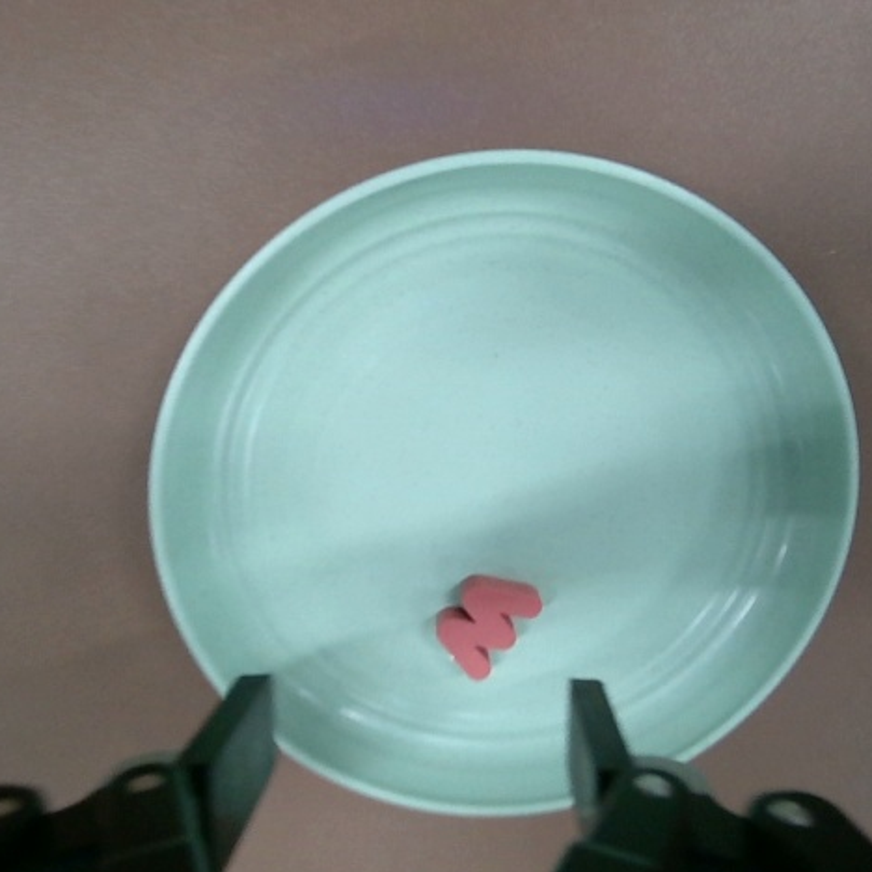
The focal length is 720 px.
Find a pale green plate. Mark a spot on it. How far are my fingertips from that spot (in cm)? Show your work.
Where the fingertips would meet: pixel (424, 712), depth ≈ 16.4 cm
Pale green plate: pixel (528, 367), depth ≈ 21.1 cm
Forward = object depth - fingertip depth = 21.1 - 16.4 = 4.7 cm
Right of the fingertips ≈ 2.7 cm
Down from the fingertips ≈ -8.4 cm
Distance = √(forward² + right² + down²) = √(4.7² + 2.7² + (-8.4)²) = 10.0 cm
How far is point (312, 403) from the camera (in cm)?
20.8
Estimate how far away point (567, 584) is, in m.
0.232
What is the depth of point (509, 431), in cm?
21.6
